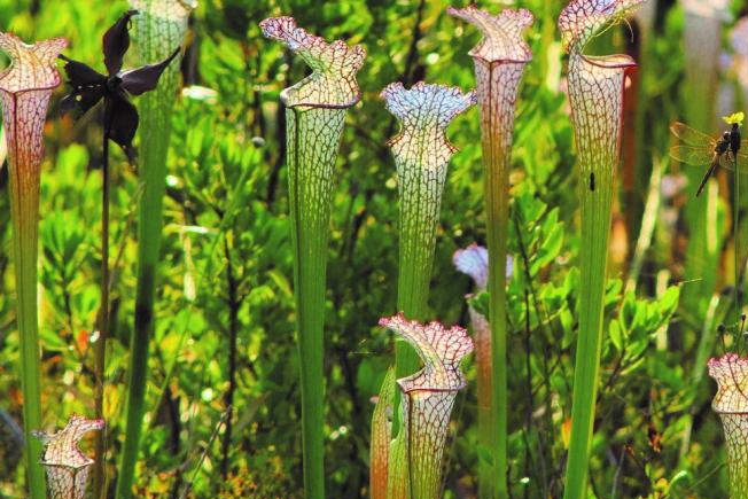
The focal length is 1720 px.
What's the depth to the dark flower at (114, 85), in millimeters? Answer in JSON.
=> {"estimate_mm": 1089}
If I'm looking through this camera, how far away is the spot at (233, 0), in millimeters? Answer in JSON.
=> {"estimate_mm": 1418}
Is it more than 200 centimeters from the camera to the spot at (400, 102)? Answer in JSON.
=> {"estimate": false}
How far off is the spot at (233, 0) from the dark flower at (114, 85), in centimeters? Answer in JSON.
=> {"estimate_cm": 34.6}
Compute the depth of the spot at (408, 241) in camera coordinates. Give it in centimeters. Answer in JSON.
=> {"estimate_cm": 107.1}
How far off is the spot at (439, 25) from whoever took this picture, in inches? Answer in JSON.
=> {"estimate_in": 63.3}
